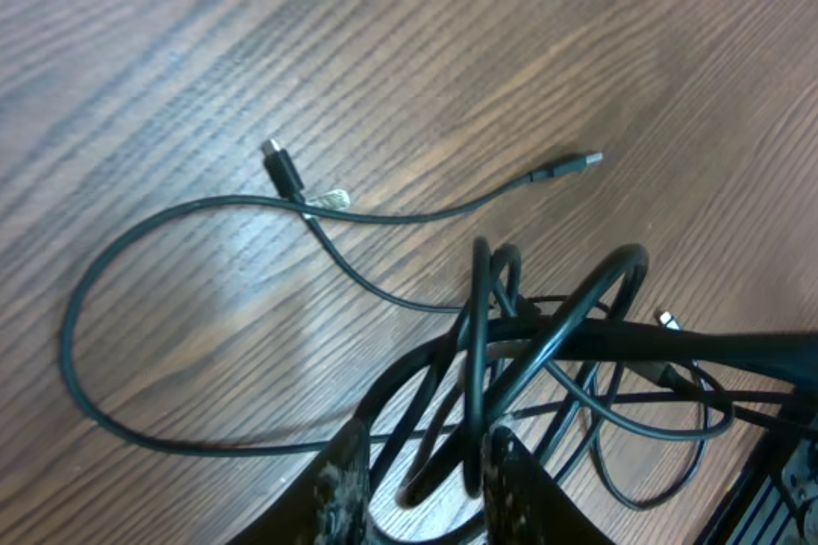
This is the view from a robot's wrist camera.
fingertips to the small plug seen at (279, 167) along approach axis - 17 cm
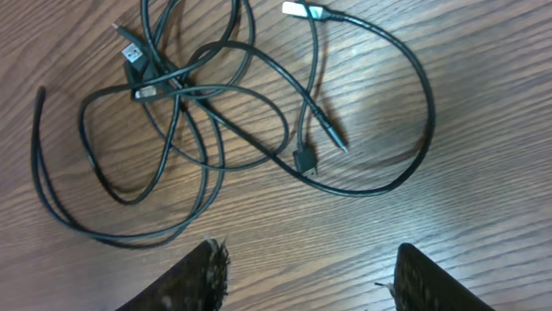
fingertips to the small plug seen at (305, 160) along approach axis - 16 cm
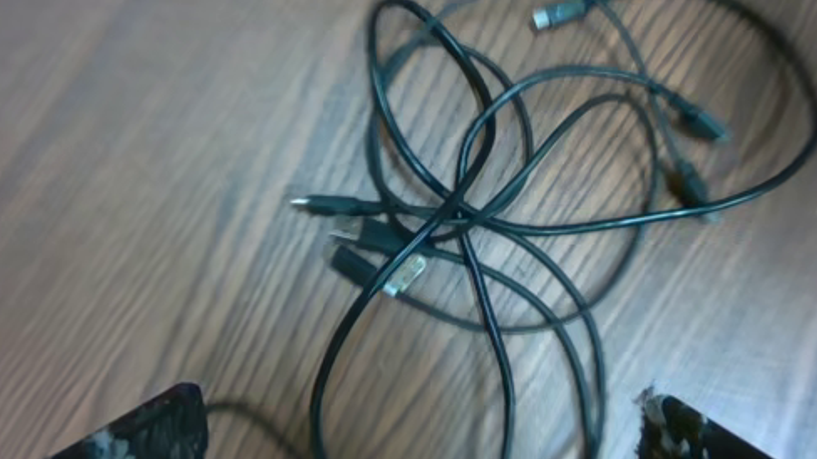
fingertips to the small plug seen at (317, 205) along approach axis - 16 cm
